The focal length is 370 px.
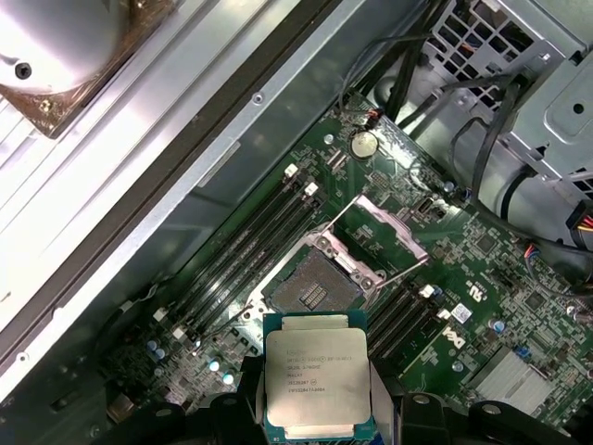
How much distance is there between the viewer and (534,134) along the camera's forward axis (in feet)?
0.671

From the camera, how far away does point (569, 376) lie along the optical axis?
11.13 inches

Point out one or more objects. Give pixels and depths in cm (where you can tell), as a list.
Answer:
- cpu (315, 375): 14.6 cm
- cover (389, 222)
- motherboard (482, 278): 28.6 cm

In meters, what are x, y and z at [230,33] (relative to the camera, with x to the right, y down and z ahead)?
(-0.056, -0.163, 0.307)

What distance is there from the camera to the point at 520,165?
0.975 ft

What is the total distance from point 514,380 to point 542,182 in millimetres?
159

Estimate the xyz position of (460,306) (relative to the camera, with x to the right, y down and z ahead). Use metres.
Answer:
(0.129, 0.062, 0.286)

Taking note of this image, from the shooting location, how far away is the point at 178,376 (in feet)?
0.956

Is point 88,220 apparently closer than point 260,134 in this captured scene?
No

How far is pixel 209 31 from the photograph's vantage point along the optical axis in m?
0.307

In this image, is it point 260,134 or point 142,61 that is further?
point 142,61

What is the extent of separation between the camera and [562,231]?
0.975ft

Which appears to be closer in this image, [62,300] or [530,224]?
[62,300]

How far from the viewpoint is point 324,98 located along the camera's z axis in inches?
9.94

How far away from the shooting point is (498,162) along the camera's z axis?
29.8 cm

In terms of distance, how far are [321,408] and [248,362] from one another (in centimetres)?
3.4

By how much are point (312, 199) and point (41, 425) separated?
217mm

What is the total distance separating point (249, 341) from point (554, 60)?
0.276 meters
